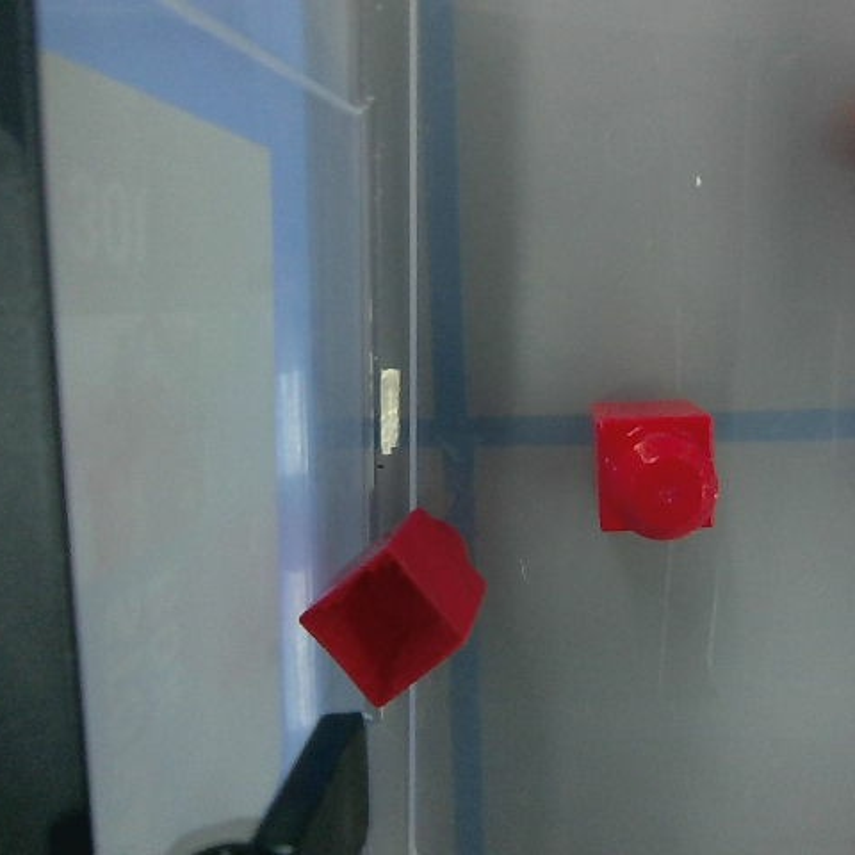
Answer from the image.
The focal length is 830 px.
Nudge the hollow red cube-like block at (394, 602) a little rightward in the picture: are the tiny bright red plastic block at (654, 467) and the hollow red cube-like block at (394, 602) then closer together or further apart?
closer together
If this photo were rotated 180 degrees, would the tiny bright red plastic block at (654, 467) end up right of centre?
no
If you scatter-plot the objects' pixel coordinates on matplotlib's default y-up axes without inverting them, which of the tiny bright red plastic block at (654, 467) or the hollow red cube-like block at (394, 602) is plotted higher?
the hollow red cube-like block
